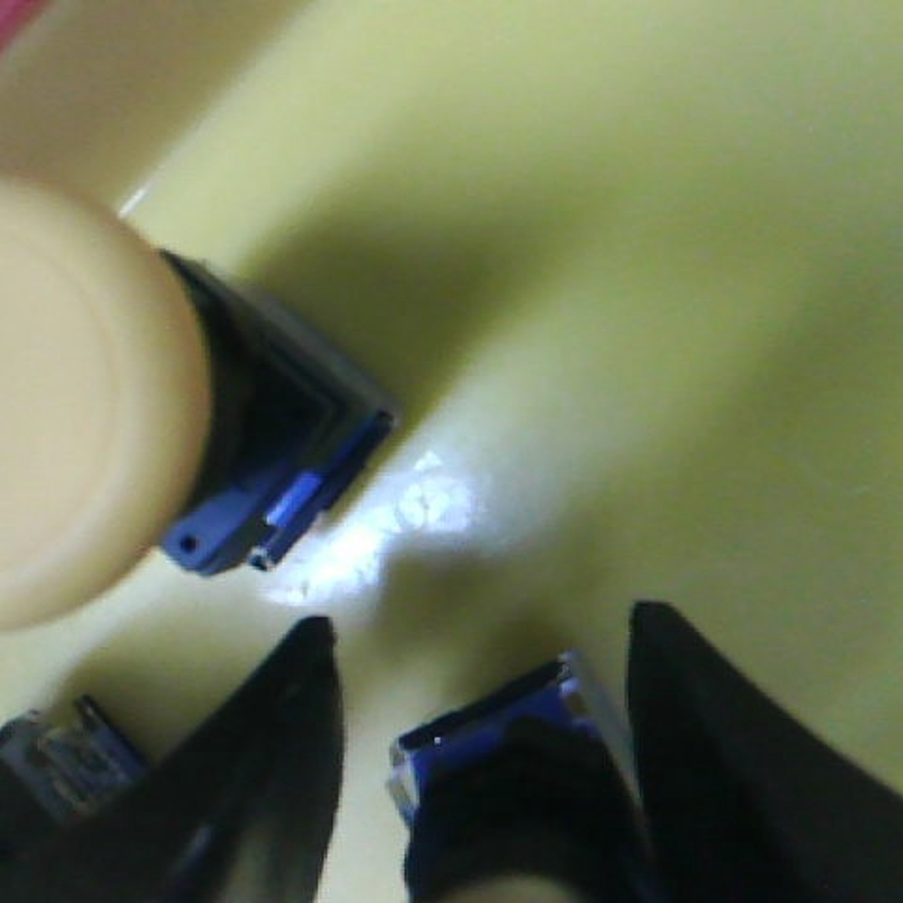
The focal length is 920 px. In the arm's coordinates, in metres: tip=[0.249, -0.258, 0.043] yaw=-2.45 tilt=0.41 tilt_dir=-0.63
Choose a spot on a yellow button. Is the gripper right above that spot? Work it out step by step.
Yellow button: pixel (493, 800)
Going straight down, the gripper lands at: (518, 638)
Error right in the picture: about -0.001 m
Error up in the picture: about -0.012 m
Picture right, in the arm's axes = (cos(yaw), sin(yaw)) = (cos(-2.45), sin(-2.45)) = (-0.770, -0.638)
Picture up, in the arm's axes = (-sin(yaw), cos(yaw)) = (0.638, -0.770)
Move = error right * picture right + error up * picture up = -0.001 * (-0.770, -0.638) + (-0.012) * (0.638, -0.770) = (-0.007, 0.010) m
Target = tip + move = (0.249, -0.258) + (-0.007, 0.010) = (0.242, -0.248) m
Length of the move = sqrt((-0.007)^2 + 0.010^2) = 0.012 m
Lined up (within 0.02 m)? 0.012 < 0.02, so yes
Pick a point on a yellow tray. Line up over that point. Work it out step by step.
Yellow tray: pixel (781, 283)
Going straight down, the gripper lands at: (518, 638)
Error right in the picture: about 0.042 m
Error up in the picture: about 0.054 m
Picture right, in the arm's axes = (cos(yaw), sin(yaw)) = (cos(-2.45), sin(-2.45)) = (-0.770, -0.638)
Picture up, in the arm's axes = (-sin(yaw), cos(yaw)) = (0.638, -0.770)
Move = error right * picture right + error up * picture up = 0.042 * (-0.770, -0.638) + 0.054 * (0.638, -0.770) = (0.002, -0.068) m
Target = tip + move = (0.249, -0.258) + (0.002, -0.068) = (0.251, -0.326) m
Length of the move = sqrt(0.002^2 + (-0.068)^2) = 0.068 m
Lined up already (within 0.02 m)? 0.068 >= 0.02, so no
